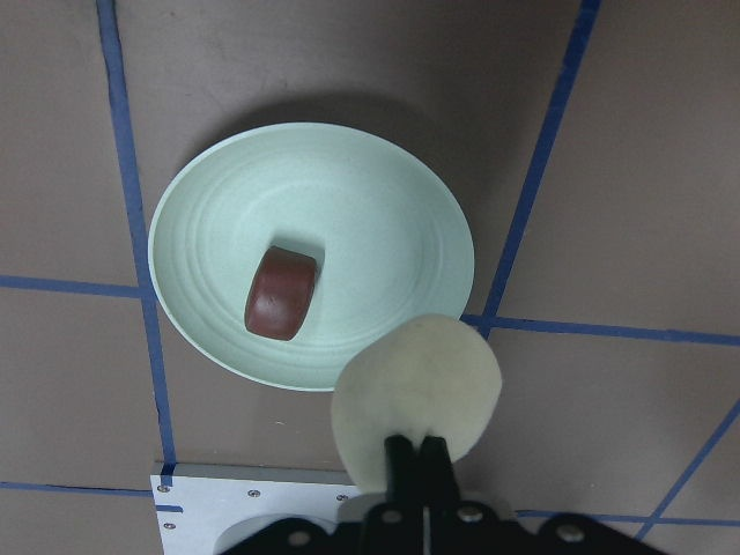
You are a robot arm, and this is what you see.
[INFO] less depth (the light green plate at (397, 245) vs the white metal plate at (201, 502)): light green plate
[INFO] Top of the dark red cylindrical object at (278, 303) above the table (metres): 0.04
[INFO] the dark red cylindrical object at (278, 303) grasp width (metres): 0.04
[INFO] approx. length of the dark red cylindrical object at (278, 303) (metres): 0.05
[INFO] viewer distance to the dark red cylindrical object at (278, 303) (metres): 0.32
